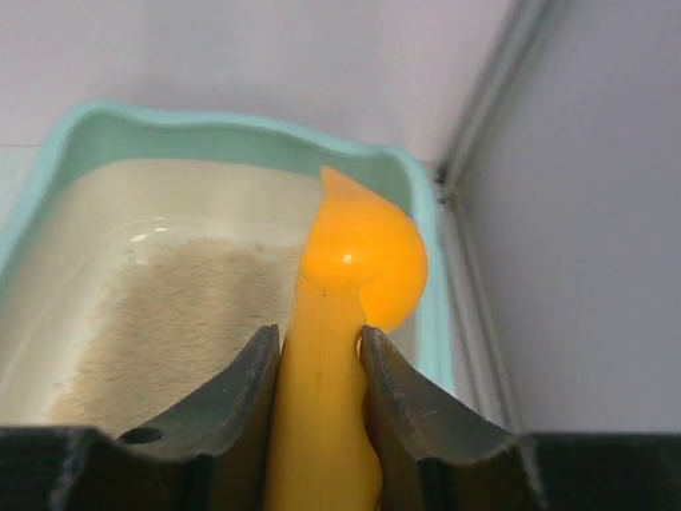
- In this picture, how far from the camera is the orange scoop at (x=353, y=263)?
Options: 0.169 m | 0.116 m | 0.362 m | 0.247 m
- 0.169 m
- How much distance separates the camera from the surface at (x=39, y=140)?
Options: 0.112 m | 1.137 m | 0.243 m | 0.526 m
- 0.526 m
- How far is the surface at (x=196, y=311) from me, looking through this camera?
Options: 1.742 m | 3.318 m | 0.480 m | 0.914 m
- 0.480 m
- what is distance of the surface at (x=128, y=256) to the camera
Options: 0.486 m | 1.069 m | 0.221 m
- 0.486 m
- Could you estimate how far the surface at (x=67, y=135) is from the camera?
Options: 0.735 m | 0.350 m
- 0.350 m
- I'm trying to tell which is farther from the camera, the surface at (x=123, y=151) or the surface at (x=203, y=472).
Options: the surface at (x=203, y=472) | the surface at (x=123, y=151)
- the surface at (x=123, y=151)
